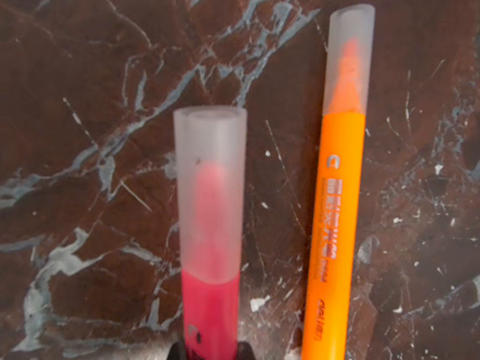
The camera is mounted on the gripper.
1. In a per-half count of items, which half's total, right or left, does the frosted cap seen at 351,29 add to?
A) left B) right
B
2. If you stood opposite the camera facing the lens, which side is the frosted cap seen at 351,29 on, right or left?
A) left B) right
A
